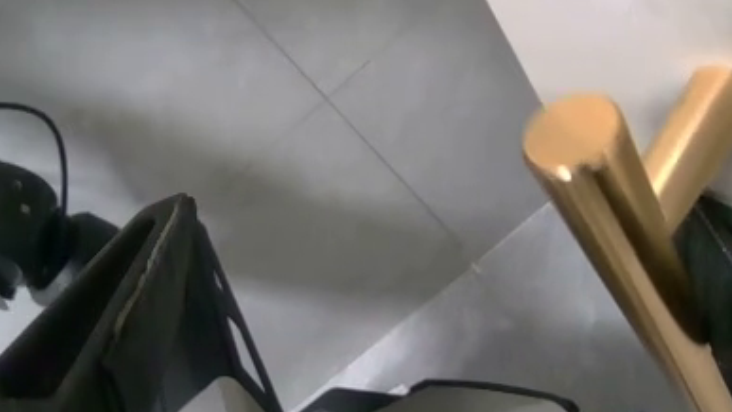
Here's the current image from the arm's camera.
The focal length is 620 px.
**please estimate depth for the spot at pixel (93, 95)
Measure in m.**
0.573 m.

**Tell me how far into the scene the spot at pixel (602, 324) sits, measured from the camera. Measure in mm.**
Around 757 mm.

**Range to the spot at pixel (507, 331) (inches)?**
Roughly 32.4 in from the viewpoint.

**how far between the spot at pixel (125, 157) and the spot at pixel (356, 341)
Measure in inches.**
Approximately 17.6 in.

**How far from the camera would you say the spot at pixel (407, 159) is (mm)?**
The camera is 727 mm from the spot at pixel (407, 159).

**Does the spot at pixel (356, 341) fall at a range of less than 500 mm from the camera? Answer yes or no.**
no

